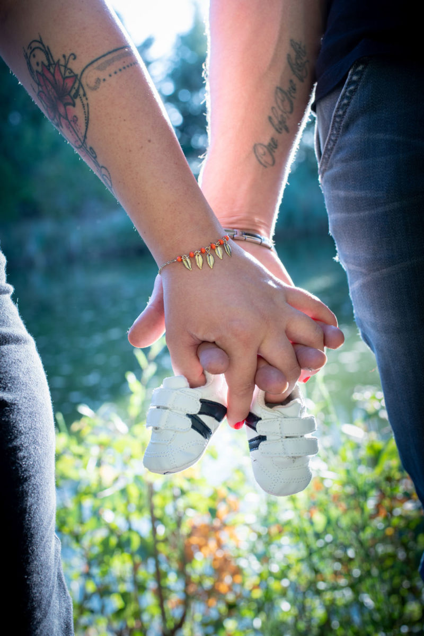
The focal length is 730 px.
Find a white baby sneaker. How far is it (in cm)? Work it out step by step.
Position in the image: (281, 443)
Edges: (283, 494), (296, 385)
Span in pixels = √((296 - 283)² + (494 - 385)²) = 110 px
Actual span ≈ 8.5 cm
Distance from the camera = focal length × actual span / span in pixels = 730 × 8.5 / 110 = 56.4 cm
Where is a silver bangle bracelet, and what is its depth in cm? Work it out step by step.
Position in the image: (249, 237)
Edges: (223, 229), (273, 244)
Span in pixels = √((273 - 223)² + (244 - 229)²) = 52 px
Actual span ≈ 4.8 cm
Distance from the camera = focal length × actual span / span in pixels = 730 × 4.8 / 52 = 67.4 cm
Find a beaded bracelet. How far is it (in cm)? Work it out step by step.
Position in the image: (201, 254)
Edges: (159, 270), (230, 245)
Span in pixels = √((230 - 159)² + (270 - 245)²) = 75 px
Actual span ≈ 5.6 cm
Distance from the camera = focal length × actual span / span in pixels = 730 × 5.6 / 75 = 54.5 cm
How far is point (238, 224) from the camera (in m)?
0.688
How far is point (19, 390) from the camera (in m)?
0.462
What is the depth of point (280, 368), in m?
0.544
